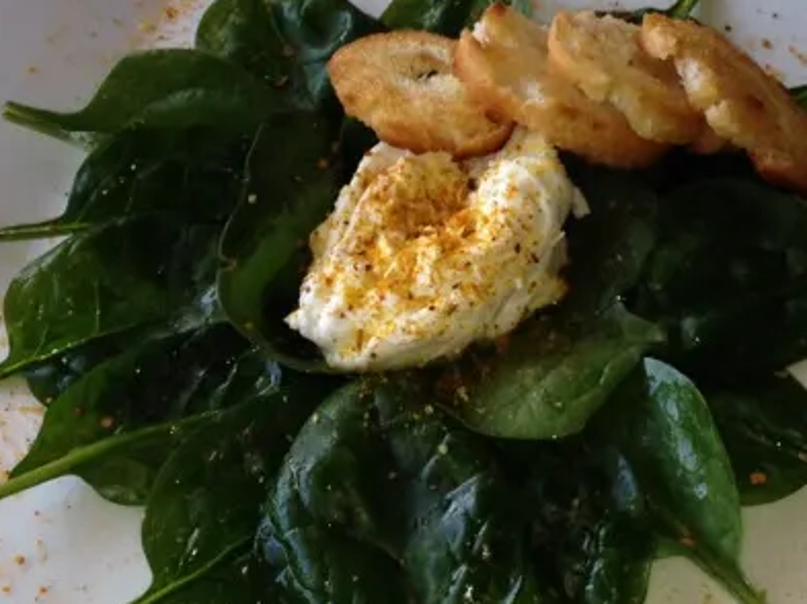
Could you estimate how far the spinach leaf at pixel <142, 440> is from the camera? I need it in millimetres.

475 mm

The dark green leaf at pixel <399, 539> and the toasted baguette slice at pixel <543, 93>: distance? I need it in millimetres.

94 mm

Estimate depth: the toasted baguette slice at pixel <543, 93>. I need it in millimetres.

492 mm

